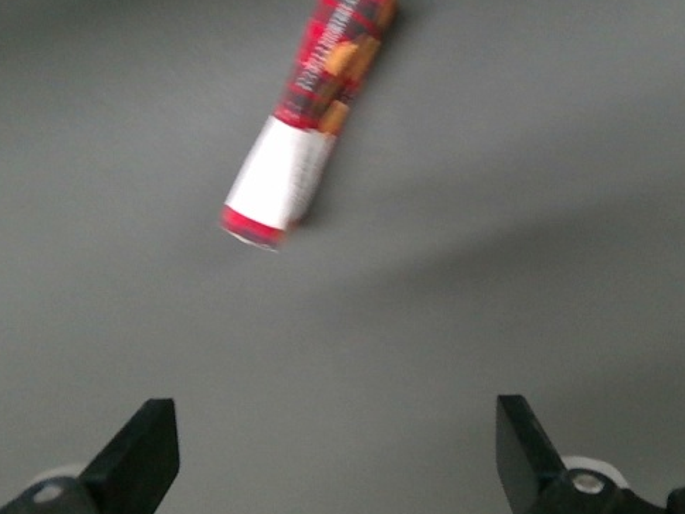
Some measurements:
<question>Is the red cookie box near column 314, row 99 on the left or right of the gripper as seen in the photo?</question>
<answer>left</answer>
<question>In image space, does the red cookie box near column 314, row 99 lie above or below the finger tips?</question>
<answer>above</answer>
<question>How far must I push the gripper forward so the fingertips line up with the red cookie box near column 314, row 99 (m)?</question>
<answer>around 0.23 metres</answer>
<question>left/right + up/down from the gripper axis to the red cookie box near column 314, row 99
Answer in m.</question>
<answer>left: 0.03 metres / up: 0.10 metres</answer>
